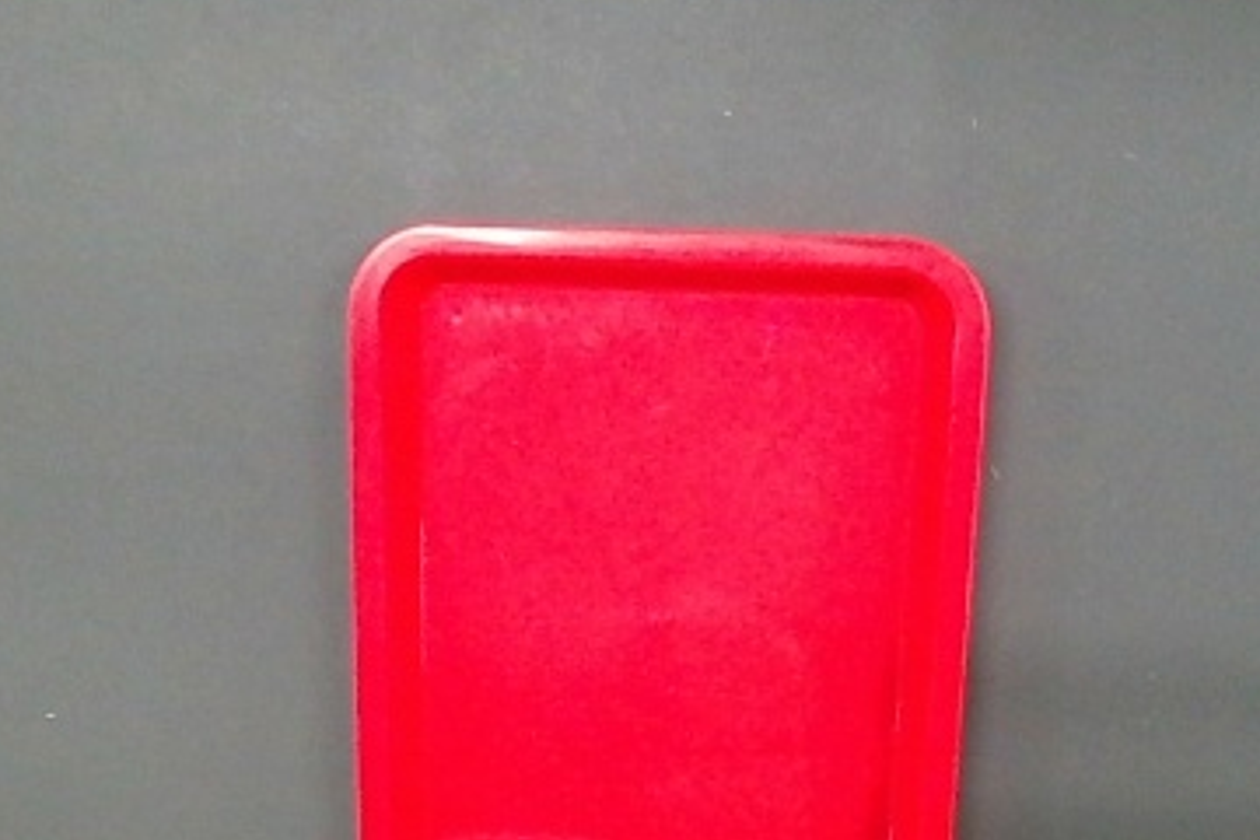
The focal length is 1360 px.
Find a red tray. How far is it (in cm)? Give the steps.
Position in the image: (666, 467)
Edge pixels: (360, 600), (969, 617)
Span in pixels = sqrt((969 - 360)^2 + (617 - 600)^2) = 609 px
True span: about 26.4 cm
Distance = focal length * true span / span in pixels = 1360 * 26.4 / 609 = 59.0 cm
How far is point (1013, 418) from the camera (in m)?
0.58
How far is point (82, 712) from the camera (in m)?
0.64
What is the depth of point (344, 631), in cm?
62.2
